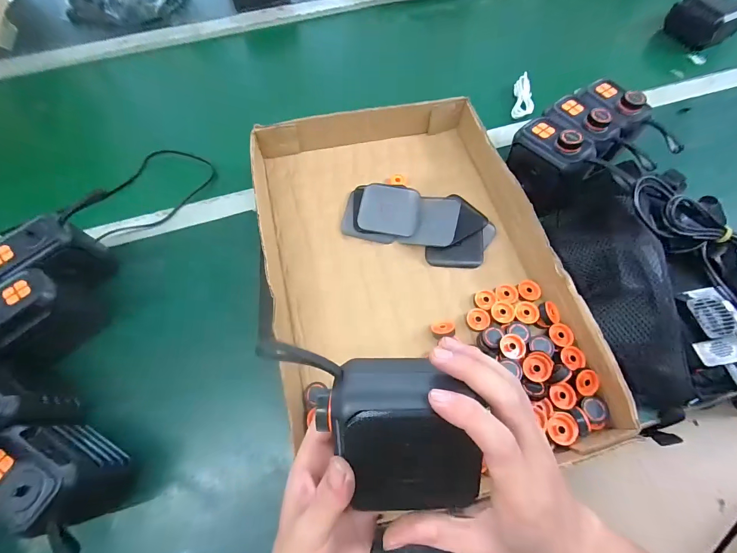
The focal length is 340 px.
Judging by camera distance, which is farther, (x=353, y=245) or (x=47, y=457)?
(x=353, y=245)

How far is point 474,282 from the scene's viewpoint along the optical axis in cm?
41.0

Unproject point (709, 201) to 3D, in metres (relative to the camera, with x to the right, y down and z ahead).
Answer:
(0.405, -0.090, 0.398)

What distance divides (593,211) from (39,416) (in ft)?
1.944

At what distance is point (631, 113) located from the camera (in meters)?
0.411

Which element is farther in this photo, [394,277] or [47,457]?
[394,277]

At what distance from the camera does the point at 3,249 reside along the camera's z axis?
1.154ft

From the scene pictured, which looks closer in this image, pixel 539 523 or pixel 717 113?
pixel 539 523

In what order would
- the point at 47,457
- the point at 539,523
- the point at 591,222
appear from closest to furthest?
the point at 539,523, the point at 47,457, the point at 591,222

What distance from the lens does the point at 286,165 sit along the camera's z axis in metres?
0.485

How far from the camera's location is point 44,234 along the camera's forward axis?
36.2 cm

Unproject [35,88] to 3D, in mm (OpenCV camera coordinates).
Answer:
(-713, -403, 718)

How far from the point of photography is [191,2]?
0.743 m

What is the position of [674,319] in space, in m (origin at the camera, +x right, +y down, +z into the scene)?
(0.309, 0.043, 0.338)

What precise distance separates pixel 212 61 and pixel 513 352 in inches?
36.64

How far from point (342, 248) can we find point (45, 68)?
0.807 m

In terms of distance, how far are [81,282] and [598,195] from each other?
589 mm

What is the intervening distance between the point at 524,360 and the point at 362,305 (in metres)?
0.186

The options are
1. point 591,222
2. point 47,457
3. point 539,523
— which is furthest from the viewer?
point 591,222

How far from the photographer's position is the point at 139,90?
850mm

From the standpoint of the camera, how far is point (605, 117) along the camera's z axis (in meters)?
0.396

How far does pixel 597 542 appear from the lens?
213mm

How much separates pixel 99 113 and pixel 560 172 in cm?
102.5
